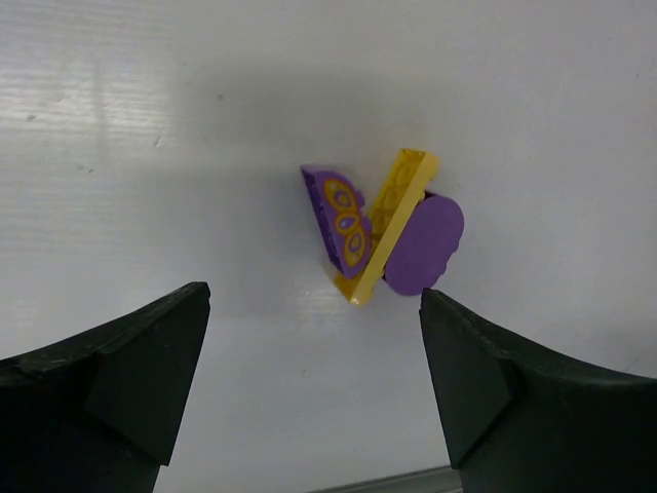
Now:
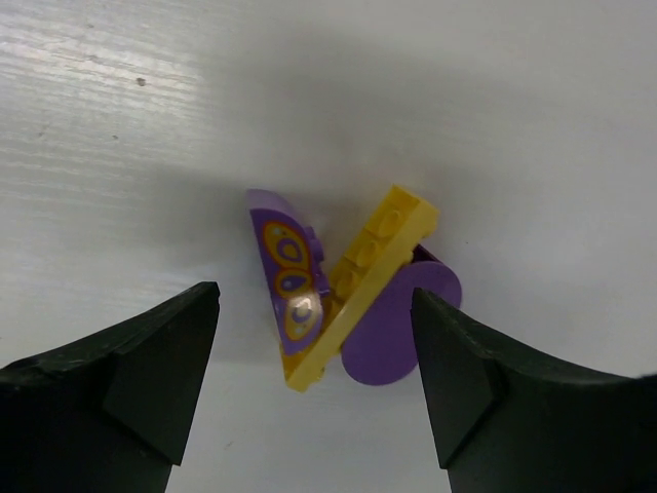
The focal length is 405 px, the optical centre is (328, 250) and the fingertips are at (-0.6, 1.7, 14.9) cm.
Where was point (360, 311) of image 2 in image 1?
[392, 243]
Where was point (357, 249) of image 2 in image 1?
[383, 197]
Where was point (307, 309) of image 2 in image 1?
[358, 242]
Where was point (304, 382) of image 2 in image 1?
[362, 300]
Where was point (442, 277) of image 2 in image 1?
[448, 208]
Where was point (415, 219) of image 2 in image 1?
[422, 168]
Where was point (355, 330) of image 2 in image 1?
[391, 257]
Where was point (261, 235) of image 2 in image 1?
[322, 190]
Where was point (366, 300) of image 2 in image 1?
[396, 234]
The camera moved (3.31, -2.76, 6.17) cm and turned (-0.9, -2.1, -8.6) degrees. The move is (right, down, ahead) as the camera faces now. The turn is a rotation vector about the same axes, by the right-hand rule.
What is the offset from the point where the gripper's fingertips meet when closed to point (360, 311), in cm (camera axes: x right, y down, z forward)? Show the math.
Same point in image 1: (392, 243)
Lens distortion: small
With the camera's turn undone = (392, 243) rotated by (0.9, 2.1, 8.6) degrees = (408, 247)
Shift in y = 247 − 311 = -64 px
Pixels from centre = 247 − 250 = -3 px
Depth = (focal length × move down − pixels from centre × move ahead) ÷ shift = (405 × (-2.76) − (-3) × 6.17) ÷ (-64) = (-1117.8 − (-18.51)) ÷ (-64) = -1099.29 ÷ (-64) = 17.2 cm
Right of the camera = (x − centre x) × depth ÷ focal length = (360 − 328) × 17.2 ÷ 405 = 1.4 cm
Down from the camera = (y − centre y) × depth ÷ focal length = (311 − 250) × 17.2 ÷ 405 = 2.6 cm
Offset = (right, down, depth) − fingertips = (1.4, 2.6, 17.2) − (-0.6, 1.7, 14.9) = (2.0, 0.9, 2.3) cm
Is that point where the fingertips would close? no
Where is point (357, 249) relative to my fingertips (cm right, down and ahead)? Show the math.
Same point in image 1: (383, 197)
Lens distortion: small
With the camera's turn undone = (383, 197) rotated by (0.9, 2.1, 8.6) degrees = (406, 200)
Shift in x = 406 − 357 = 49 px
Pixels from centre = 406 − 328 = 78 px
Depth = (focal length × move right − pixels from centre × move ahead) ÷ shift = (405 × 3.31 − 78 × 6.17) ÷ 49 = (1340.55 − 481.26) ÷ 49 = 859.29 ÷ 49 = 17.5 cm
Right of the camera = (x − centre x) × depth ÷ focal length = (357 − 328) × 17.5 ÷ 405 = 1.3 cm
Down from the camera = (y − centre y) × depth ÷ focal length = (249 − 250) × 17.5 ÷ 405 = 0.0 cm
Offset = (right, down, depth) − fingertips = (1.3, 0.0, 17.5) − (-0.6, 1.7, 14.9) = (1.9, -1.7, 2.6) cm
Is that point where the fingertips would close? no
